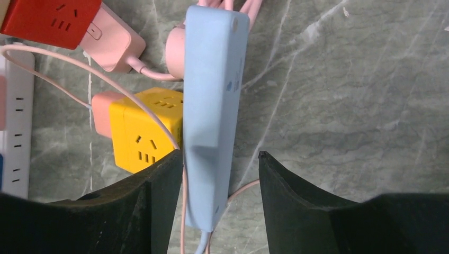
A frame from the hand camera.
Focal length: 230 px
To bring the socket at (17,79) to the middle of the view, should the image content be dragged right or left?
=> right
Would panning the wrist camera slightly right bring the socket at (17,79) nearer the image centre?
=> no
When laying out callouts, which side of the plug at (113,43), right or left, is nearer the gripper?
=> right
